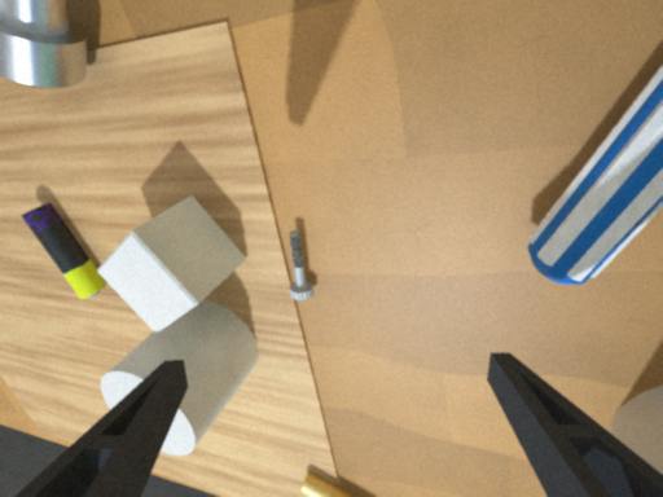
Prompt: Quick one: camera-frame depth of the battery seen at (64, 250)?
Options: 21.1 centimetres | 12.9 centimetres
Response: 21.1 centimetres

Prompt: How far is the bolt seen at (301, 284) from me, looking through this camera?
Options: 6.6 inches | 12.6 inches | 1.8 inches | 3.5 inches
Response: 6.6 inches

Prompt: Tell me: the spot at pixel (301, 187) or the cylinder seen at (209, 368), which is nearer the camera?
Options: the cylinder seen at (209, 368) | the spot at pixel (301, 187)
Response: the spot at pixel (301, 187)

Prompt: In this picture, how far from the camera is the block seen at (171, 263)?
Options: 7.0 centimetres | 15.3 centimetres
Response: 15.3 centimetres

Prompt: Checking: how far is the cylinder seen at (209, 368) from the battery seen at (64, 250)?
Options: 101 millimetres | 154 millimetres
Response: 101 millimetres

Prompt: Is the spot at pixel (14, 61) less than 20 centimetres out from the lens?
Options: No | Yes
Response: Yes

